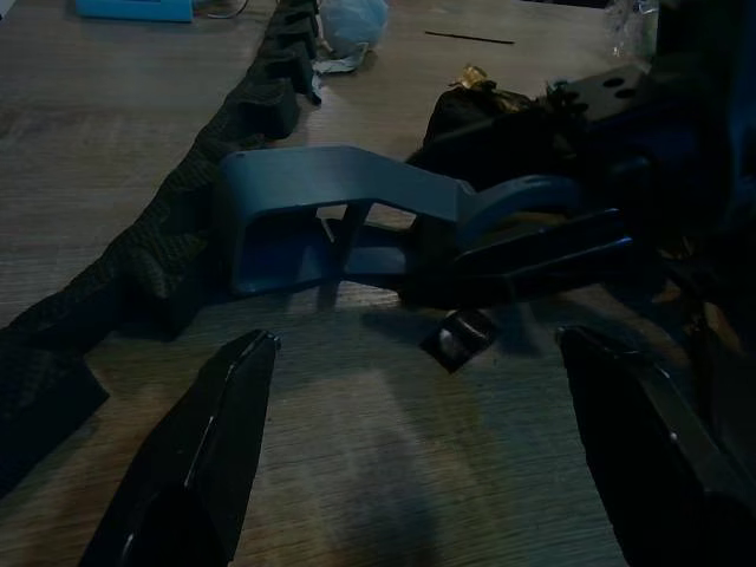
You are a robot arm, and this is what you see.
Let's figure out how wide the small black scrap is. Use millimeters. A rough figure will do. Answer in a sentence.
Answer:
I'd estimate 19 mm.
Report the depth value at the small black scrap. Use millimeters. A rough figure will do. Tell me briefly.
Answer:
Roughly 181 mm.
